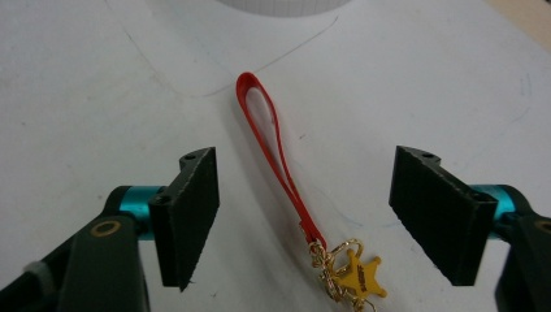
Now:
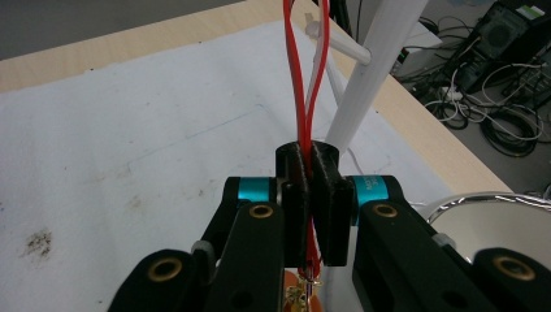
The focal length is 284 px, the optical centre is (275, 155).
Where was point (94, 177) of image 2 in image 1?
out of view
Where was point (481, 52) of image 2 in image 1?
out of view
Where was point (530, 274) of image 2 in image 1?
on the gripper
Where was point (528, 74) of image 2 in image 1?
out of view
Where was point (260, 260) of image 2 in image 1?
on the gripper
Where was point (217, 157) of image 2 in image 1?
out of view
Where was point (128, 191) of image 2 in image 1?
out of view
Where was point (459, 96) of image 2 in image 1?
out of view
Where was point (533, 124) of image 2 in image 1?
out of view
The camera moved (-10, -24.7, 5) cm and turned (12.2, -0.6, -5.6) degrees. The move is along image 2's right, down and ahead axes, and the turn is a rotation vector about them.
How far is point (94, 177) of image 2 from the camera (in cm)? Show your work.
Same point in image 1: out of view, so can't triangulate
Estimated depth ≈ 25.1 cm
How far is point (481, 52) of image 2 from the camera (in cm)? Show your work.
Same point in image 1: out of view, so can't triangulate
Estimated depth ≈ 114.7 cm
